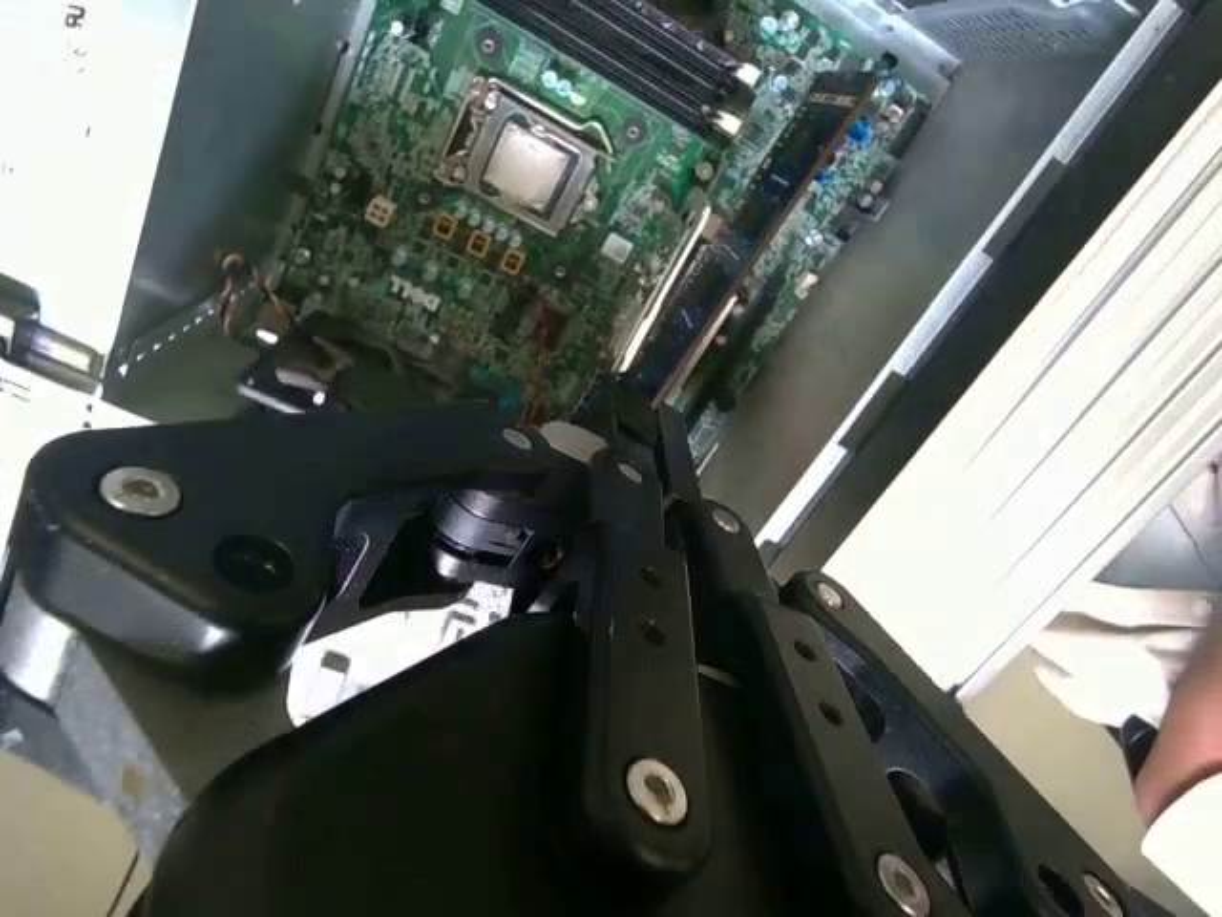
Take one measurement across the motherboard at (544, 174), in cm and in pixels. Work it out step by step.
Physical span ≈ 24.5 cm
Edges: (344, 96), (816, 280)
Span in the image = √((816 − 344)² + (280 − 96)²) = 507 px
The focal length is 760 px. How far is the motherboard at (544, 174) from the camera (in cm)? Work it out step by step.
Distance = focal length × physical span ÷ span in the image = 760 × 24.5 ÷ 507 = 36.7 cm
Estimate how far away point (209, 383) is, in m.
0.292
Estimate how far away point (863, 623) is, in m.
0.111
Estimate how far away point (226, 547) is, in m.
0.069
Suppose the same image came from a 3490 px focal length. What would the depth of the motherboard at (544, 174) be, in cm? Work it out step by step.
Distance = focal length × physical span ÷ span in the image = 3490 × 24.5 ÷ 507 = 168.6 cm
